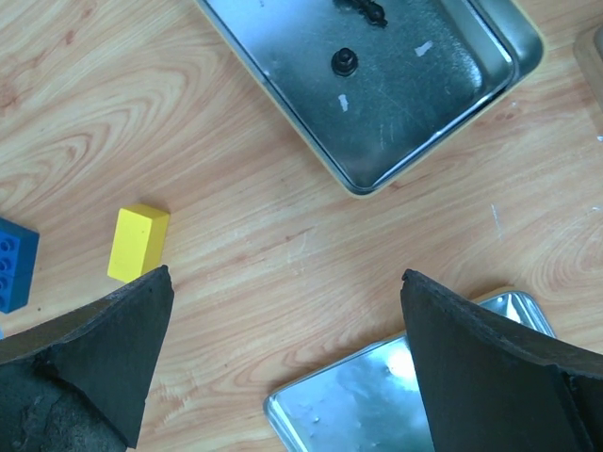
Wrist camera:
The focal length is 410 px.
- The yellow block, left of the hand or right of it? Tell me briefly.
- Going by the photo, left.
- At what distance from the camera does the yellow block appear? Round it. Tell me briefly.
- About 10 in.
